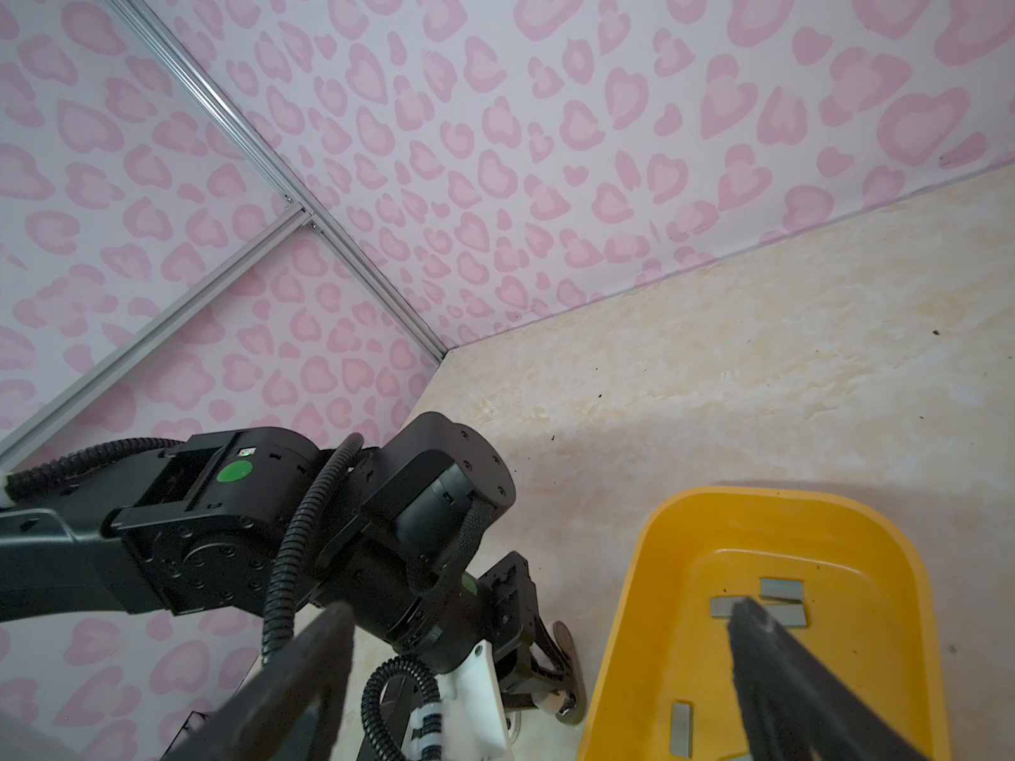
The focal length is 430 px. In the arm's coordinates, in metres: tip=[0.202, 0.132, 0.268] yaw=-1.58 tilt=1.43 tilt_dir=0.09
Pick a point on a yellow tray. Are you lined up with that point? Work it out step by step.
Yellow tray: pixel (720, 537)
Where the gripper would land if it went straight down: below the image
Error right in the image ≈ 0.010 m
Error up in the image ≈ 0.157 m
Image right, in the arm's axes = (cos(yaw), sin(yaw)) = (cos(-1.58), sin(-1.58)) = (-0.009, -1.000)
Image up, in the arm's axes = (-sin(yaw), cos(yaw)) = (1.000, -0.009)
Move = error right * image right + error up * image up = 0.010 * (-0.009, -1.000) + 0.157 * (1.000, -0.009) = (0.157, -0.011) m
Target = tip + move = (0.202, 0.132) + (0.157, -0.011) = (0.359, 0.121) m
Length of the move = sqrt(0.157^2 + (-0.011)^2) = 0.157 m
Lined up (within 0.02 m)? 0.157 >= 0.02, so no
